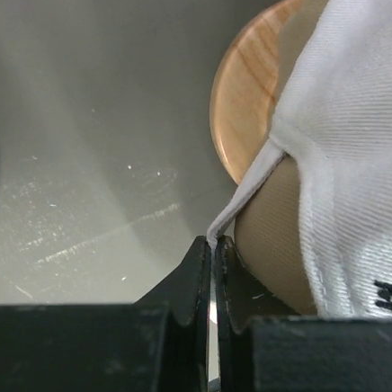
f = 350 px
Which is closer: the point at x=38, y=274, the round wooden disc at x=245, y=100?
Closer: the round wooden disc at x=245, y=100
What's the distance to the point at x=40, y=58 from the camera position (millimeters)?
It's about 222 millimeters away.
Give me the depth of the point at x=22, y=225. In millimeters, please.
The point at x=22, y=225 sits about 258 millimeters away.
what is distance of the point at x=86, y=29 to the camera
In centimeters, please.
Roughly 22.0 centimeters.
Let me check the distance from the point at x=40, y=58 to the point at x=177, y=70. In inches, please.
About 3.4 inches apart.
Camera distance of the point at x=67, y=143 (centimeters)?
Maybe 24.3 centimeters.
